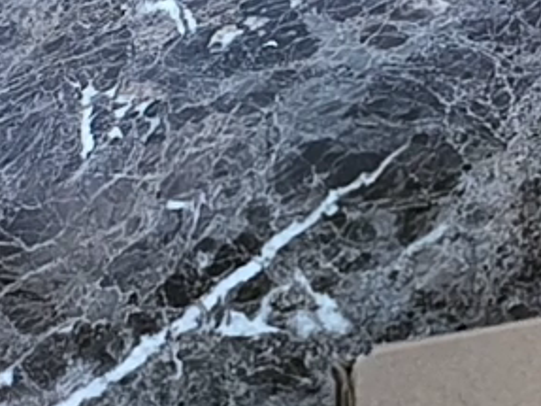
Let me know the depth of point 10,284.
~9.7 inches

Let me know the depth of point 394,140.
~9.2 inches

Let me know the depth of point 178,350.
~8.5 inches

Let me know the depth of point 245,118.
~10.1 inches

